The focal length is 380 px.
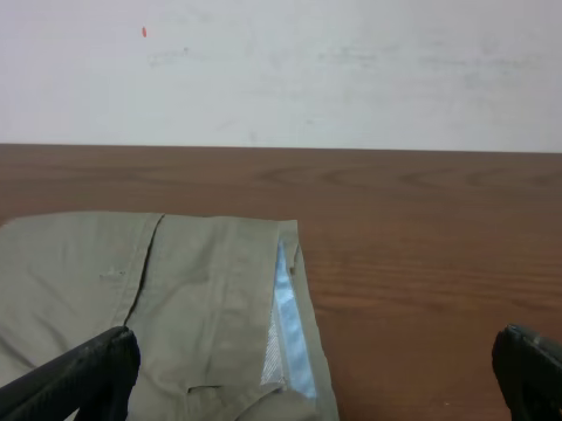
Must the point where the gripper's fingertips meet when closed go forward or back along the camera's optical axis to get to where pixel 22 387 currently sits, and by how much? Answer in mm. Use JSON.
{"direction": "back", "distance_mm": 28}

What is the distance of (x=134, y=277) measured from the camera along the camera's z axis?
311mm

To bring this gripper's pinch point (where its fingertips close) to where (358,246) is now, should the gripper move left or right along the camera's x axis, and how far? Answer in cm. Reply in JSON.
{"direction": "right", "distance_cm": 7.4}

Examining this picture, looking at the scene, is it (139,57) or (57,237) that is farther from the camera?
(139,57)

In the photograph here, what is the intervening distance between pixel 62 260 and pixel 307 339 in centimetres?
20.8

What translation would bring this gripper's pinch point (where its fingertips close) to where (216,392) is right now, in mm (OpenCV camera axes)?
(-44, 68, 121)

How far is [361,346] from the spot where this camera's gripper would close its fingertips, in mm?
212

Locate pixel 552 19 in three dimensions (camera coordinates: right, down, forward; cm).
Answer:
(38.5, -27.3, 50.1)

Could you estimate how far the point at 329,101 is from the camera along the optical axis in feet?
1.91

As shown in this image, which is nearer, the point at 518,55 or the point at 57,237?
the point at 57,237

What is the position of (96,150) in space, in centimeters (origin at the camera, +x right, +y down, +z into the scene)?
(-28.4, -9.4, 61.8)

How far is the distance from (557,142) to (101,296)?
0.69 m

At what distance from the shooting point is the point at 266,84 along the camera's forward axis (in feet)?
1.88

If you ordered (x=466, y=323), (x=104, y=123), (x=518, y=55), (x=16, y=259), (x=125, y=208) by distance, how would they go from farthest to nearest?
(x=104, y=123)
(x=518, y=55)
(x=125, y=208)
(x=16, y=259)
(x=466, y=323)

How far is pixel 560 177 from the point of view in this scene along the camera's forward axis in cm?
52.6

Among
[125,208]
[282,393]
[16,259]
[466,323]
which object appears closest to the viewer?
[282,393]

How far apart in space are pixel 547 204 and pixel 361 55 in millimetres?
327

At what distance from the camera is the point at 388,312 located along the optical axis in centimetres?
31.5

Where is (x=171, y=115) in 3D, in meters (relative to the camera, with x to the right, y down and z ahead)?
(-0.167, -0.148, 0.606)

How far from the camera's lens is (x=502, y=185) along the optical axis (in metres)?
0.51

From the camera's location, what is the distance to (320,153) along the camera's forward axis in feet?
1.97

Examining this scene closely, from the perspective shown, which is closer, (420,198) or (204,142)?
(420,198)

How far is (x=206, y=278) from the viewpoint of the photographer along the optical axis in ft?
0.98

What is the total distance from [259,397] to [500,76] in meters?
0.57

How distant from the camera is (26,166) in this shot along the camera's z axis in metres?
0.57

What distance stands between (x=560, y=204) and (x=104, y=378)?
0.55 meters

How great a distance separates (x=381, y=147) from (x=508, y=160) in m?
0.20
